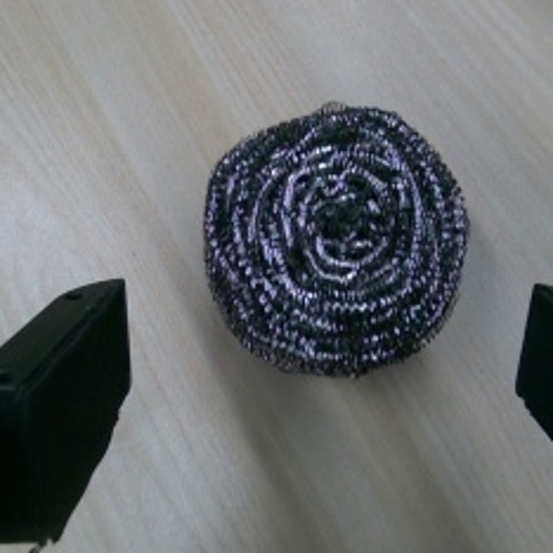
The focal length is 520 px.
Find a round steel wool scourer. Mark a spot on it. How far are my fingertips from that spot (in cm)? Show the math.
Where the fingertips would meet: at (314, 299), depth ≈ 11.2 cm
Round steel wool scourer: at (339, 218), depth ≈ 10.3 cm
Ahead = object depth - fingertip depth = 10.3 - 11.2 = -0.9 cm
Right of the fingertips ≈ 0.4 cm
Down from the fingertips ≈ -1.7 cm
Straight-line distance = sqrt(ahead^2 + right^2 + down^2) = sqrt((-0.9)^2 + 0.4^2 + (-1.7)^2) = 2.0 cm
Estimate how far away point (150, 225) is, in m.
0.145
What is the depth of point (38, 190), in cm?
14.9
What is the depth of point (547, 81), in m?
0.144
